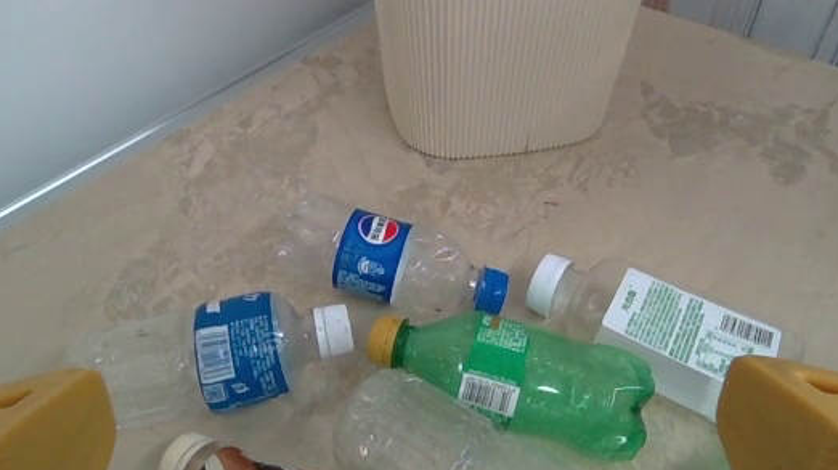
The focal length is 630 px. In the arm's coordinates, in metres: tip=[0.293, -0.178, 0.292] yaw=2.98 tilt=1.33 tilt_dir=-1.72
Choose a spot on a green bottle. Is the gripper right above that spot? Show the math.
Green bottle: at (540, 379)
Spot straight below the gripper: below the picture
Error right in the picture ≈ 0.061 m
Error up in the picture ≈ 0.134 m
Picture right, in the arm's axes = (cos(yaw), sin(yaw)) = (cos(2.98), sin(2.98)) = (-0.987, 0.161)
Picture up, in the arm's axes = (-sin(yaw), cos(yaw)) = (-0.161, -0.987)
Move = error right · picture right + error up · picture up = 0.061 · (-0.987, 0.161) + 0.134 · (-0.161, -0.987) = (-0.082, -0.122) m
Goal = tip + move = (0.293, -0.178) + (-0.082, -0.122) = (0.211, -0.300) m
Length of the move = √((-0.082)² + (-0.122)²) = 0.147 m
Lined up (within 0.02 m)? 0.147 ≥ 0.02, so no
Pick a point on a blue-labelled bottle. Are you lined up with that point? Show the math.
Blue-labelled bottle: at (227, 352)
Spot straight below the gripper: below the picture
Error right in the picture ≈ -0.111 m
Error up in the picture ≈ 0.151 m
Picture right, in the arm's axes = (cos(yaw), sin(yaw)) = (cos(2.98), sin(2.98)) = (-0.987, 0.161)
Picture up, in the arm's axes = (-sin(yaw), cos(yaw)) = (-0.161, -0.987)
Move = error right · picture right + error up · picture up = -0.111 · (-0.987, 0.161) + 0.151 · (-0.161, -0.987) = (0.085, -0.167) m
Goal = tip + move = (0.293, -0.178) + (0.085, -0.167) = (0.378, -0.345) m
Length of the move = √(0.085² + (-0.167)²) = 0.187 m
Lined up (within 0.02 m)? 0.187 ≥ 0.02, so no
